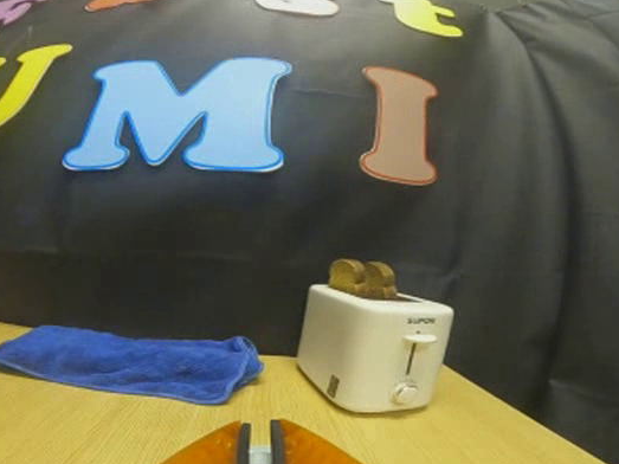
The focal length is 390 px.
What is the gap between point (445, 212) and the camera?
0.67m

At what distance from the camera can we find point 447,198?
675mm

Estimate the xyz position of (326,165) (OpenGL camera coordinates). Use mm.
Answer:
(31, 126, -638)

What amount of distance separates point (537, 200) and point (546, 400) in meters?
0.41

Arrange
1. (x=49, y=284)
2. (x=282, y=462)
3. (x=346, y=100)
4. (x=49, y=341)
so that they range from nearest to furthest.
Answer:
(x=282, y=462), (x=49, y=341), (x=49, y=284), (x=346, y=100)

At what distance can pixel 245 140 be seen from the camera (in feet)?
2.04

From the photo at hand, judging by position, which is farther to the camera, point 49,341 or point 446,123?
point 446,123

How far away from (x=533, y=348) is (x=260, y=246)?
532mm

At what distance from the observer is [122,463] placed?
0.22 metres

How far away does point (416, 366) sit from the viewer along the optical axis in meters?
0.40

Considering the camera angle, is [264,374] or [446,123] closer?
[264,374]

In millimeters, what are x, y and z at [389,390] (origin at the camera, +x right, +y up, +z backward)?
(96, -188, -390)

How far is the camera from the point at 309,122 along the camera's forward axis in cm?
64.3

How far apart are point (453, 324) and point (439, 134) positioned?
0.39m

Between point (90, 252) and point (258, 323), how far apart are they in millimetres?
309

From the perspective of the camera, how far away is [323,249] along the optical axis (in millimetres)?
623

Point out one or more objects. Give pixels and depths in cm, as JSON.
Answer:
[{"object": "wooden table", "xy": [91, 456], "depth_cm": 21.5}, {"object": "blue cloth", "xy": [121, 361], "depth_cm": 40.6}, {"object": "white toaster", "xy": [375, 349], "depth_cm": 39.4}]

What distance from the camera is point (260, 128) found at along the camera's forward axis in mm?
627
